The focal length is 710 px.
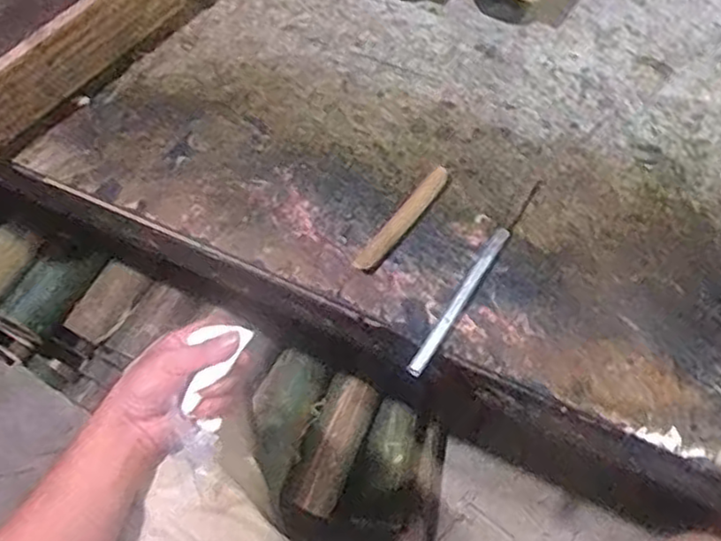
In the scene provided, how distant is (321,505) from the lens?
991 millimetres

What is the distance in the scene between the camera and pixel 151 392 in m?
0.571

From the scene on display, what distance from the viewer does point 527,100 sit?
0.771 metres

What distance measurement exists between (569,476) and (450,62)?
66.6 centimetres

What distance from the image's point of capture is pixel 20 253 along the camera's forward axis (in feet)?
3.247

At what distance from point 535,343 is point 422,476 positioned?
46.9 cm

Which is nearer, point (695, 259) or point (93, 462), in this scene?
point (93, 462)

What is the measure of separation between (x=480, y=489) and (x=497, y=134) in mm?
592

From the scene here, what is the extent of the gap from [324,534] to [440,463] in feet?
0.671

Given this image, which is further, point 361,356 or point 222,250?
point 361,356

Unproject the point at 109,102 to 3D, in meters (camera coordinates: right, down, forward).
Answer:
(-0.277, -0.186, 0.786)

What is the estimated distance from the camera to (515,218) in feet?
2.285

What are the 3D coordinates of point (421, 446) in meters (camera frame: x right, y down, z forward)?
(0.090, 0.261, 1.047)

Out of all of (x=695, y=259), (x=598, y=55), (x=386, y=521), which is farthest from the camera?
(x=386, y=521)

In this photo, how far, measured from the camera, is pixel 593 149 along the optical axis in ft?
2.407

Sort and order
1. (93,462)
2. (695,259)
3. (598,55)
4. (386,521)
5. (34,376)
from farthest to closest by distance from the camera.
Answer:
(34,376) → (386,521) → (598,55) → (695,259) → (93,462)

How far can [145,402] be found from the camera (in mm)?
569

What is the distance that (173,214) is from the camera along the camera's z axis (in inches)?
27.91

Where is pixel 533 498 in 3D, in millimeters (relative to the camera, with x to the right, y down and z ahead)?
(267, 352, 1088)

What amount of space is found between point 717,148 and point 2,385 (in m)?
1.108

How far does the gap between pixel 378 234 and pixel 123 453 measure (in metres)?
0.300

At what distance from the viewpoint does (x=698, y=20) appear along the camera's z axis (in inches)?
31.56

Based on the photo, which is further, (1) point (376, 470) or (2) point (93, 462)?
(1) point (376, 470)
